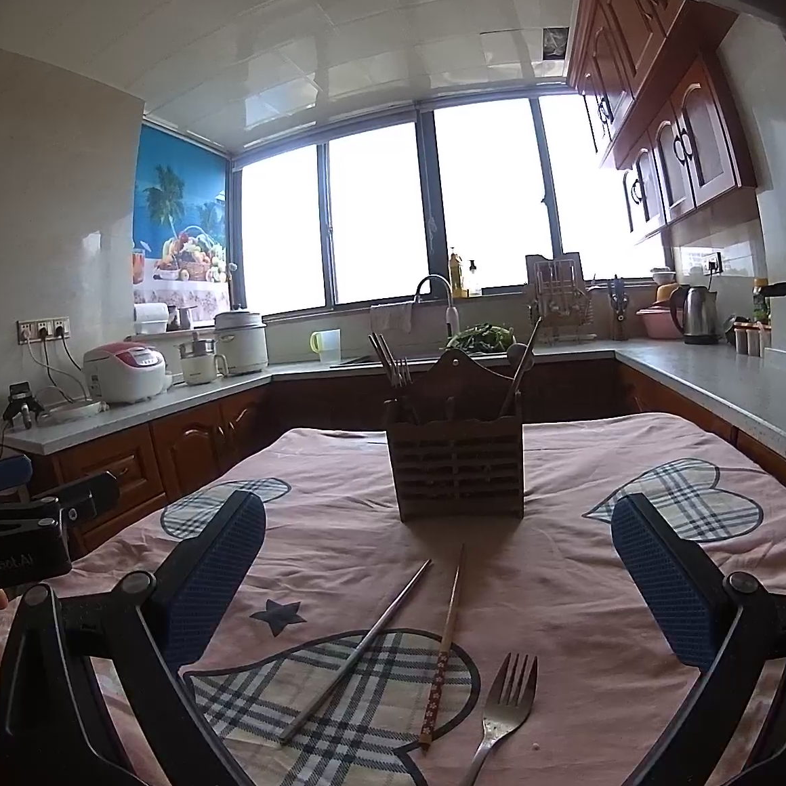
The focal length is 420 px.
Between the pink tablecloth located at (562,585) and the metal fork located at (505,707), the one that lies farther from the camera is the pink tablecloth.
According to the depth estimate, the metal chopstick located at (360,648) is 9.6 inches from the camera.
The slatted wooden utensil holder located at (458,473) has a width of 5.7 inches.
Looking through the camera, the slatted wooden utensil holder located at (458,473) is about 17.4 inches away.
